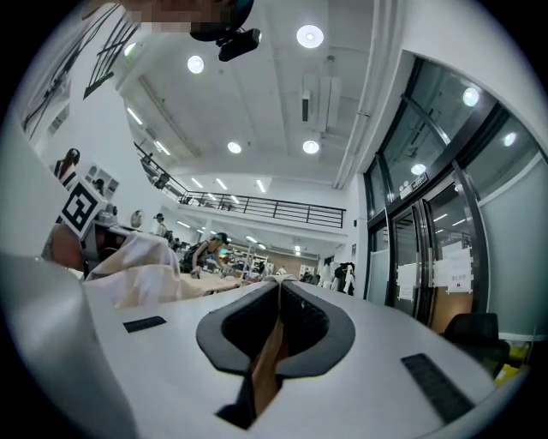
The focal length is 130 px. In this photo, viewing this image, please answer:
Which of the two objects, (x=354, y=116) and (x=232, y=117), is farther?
(x=232, y=117)

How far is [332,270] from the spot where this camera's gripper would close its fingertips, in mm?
4475

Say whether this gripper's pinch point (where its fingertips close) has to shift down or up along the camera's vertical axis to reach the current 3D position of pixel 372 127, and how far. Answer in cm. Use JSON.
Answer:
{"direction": "up", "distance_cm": 229.5}

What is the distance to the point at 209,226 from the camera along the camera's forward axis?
16.201 ft

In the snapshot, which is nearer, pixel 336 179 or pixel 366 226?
pixel 366 226

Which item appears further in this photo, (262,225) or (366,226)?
(262,225)

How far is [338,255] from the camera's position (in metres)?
4.59

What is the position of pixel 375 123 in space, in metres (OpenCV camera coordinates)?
(2.230, -2.251, 2.226)

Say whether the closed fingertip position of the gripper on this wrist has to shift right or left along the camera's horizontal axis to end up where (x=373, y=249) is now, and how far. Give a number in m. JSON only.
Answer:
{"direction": "right", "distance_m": 2.326}

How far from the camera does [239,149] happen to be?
4.38 m

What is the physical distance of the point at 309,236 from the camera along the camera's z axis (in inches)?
168.69

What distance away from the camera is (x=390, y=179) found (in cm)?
238.3

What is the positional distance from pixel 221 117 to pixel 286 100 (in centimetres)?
274.5

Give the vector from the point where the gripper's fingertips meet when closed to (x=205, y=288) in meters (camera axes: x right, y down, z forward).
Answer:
(-0.892, 0.778, 1.211)

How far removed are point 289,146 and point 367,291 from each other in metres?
5.65

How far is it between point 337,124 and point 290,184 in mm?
2857

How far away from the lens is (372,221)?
2.86 metres

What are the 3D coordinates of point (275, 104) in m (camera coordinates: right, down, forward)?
(-0.189, -3.877, 3.510)

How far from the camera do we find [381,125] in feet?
7.01

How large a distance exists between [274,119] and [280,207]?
11.048 feet

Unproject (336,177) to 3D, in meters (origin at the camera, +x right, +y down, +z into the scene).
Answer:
(2.232, -1.674, 4.875)

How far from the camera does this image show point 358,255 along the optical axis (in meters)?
2.86

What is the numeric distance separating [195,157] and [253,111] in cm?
469.1

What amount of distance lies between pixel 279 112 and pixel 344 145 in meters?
2.49

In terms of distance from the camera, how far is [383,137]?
2380 mm
